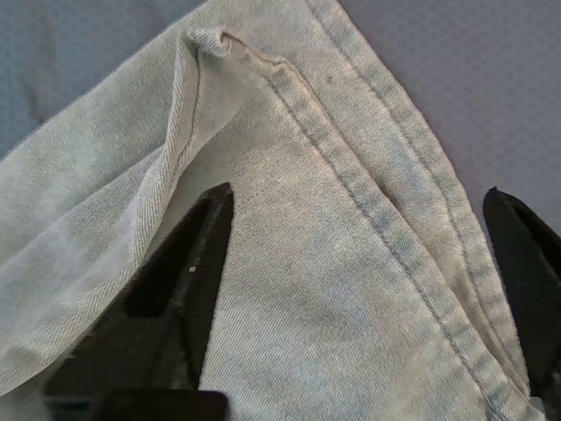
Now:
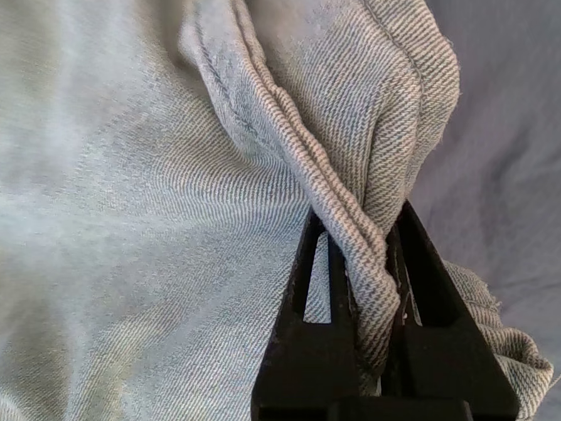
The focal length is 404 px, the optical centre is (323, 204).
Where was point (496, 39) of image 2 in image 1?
out of view
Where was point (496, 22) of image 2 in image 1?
out of view
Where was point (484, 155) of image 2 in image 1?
out of view
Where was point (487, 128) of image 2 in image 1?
out of view
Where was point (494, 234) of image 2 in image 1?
out of view
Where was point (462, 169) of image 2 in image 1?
out of view
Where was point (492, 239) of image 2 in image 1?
out of view
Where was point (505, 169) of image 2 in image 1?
out of view
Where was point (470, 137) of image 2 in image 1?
out of view
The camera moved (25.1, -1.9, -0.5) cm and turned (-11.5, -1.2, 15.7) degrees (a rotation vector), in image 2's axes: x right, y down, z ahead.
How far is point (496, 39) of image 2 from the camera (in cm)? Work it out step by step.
In image 1: out of view, so can't triangulate
Depth by eye ≈ 19.8 cm
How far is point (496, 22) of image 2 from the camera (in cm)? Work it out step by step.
In image 1: out of view, so can't triangulate
Depth by eye ≈ 19.7 cm
